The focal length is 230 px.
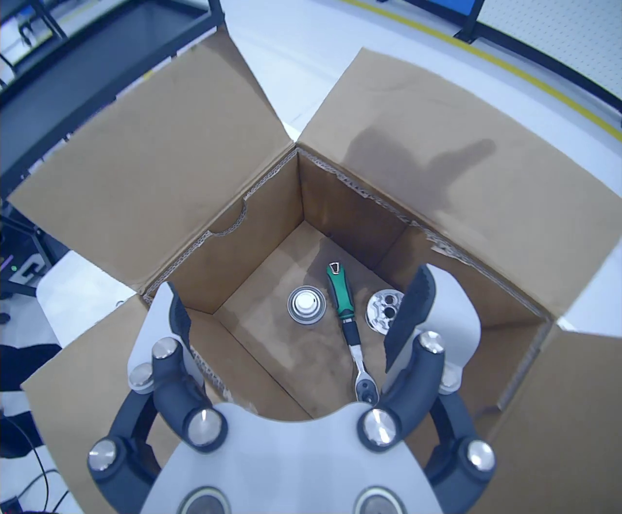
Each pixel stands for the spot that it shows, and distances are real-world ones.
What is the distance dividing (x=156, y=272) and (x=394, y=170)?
0.832 ft

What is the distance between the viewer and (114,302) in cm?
39.7

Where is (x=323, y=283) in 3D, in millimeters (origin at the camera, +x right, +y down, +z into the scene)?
(30, 40, 363)

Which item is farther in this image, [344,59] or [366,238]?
[344,59]

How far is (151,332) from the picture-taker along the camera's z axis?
8.8 centimetres

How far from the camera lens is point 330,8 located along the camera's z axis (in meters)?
1.582

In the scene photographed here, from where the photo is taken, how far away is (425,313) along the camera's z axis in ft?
0.262

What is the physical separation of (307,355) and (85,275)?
431 mm

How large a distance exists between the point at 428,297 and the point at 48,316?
0.604m

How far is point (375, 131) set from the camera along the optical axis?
0.231 metres

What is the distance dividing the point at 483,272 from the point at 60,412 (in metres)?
0.369

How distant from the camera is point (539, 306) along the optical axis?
0.598 feet

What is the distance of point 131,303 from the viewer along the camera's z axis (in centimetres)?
21.3

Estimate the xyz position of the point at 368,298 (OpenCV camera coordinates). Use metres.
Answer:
(0.097, 0.061, 0.352)

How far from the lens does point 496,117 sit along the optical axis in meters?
0.197

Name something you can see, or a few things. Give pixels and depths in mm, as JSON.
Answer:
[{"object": "plain brown cardboard box", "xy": [160, 146], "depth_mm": 199}, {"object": "wrench", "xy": [346, 317], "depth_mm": 326}, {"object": "can", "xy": [304, 304], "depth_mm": 325}, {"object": "metal disc", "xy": [376, 317], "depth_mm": 293}]

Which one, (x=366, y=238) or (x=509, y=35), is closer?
(x=366, y=238)

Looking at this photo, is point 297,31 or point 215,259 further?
point 297,31
